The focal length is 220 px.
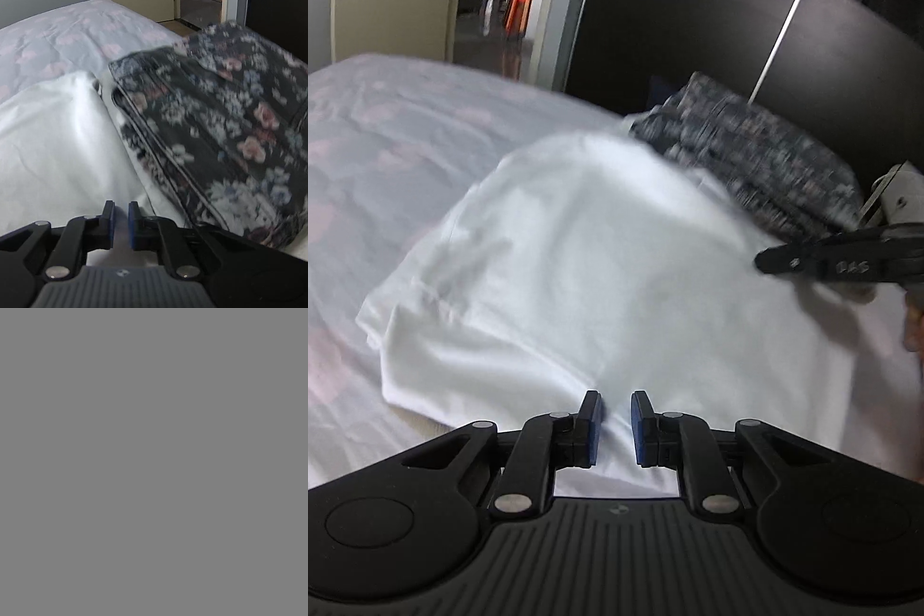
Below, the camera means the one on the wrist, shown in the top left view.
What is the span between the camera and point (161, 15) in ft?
5.635

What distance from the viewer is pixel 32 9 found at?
1.282m

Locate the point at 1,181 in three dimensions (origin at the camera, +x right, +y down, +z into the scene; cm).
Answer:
(-13.5, 2.5, 16.4)

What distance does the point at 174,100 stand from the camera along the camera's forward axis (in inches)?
6.37

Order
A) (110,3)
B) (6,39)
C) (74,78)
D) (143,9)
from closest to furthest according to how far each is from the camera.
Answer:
(74,78), (6,39), (110,3), (143,9)

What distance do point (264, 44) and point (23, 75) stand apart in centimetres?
49.3

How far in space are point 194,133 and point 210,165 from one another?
0.026 metres

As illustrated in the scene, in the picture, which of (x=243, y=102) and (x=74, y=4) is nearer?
(x=243, y=102)

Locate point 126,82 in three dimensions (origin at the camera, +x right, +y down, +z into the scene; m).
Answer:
(-0.022, -0.060, 0.181)

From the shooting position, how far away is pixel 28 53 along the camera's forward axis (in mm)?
522

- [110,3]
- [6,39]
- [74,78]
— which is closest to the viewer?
[74,78]

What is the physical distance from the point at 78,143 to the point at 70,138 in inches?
0.46

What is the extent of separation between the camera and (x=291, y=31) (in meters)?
0.903

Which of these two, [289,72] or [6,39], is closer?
[289,72]

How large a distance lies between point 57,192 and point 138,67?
12.9 centimetres

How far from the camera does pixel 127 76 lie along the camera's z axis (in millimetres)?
188

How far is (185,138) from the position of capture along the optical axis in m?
0.139

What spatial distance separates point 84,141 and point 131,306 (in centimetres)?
15.5

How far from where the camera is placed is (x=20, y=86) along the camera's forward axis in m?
0.407

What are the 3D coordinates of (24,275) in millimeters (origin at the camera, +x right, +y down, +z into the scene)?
(-34, 33, 46)

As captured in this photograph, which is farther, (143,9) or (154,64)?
(143,9)

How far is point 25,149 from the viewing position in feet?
0.607

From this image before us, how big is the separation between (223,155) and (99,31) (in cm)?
61.7
